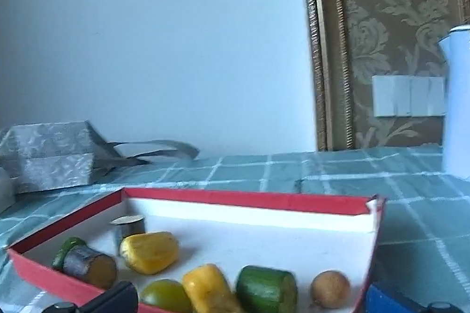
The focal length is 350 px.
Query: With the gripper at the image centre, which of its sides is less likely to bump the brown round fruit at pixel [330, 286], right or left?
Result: Left
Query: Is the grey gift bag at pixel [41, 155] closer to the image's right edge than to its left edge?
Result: No
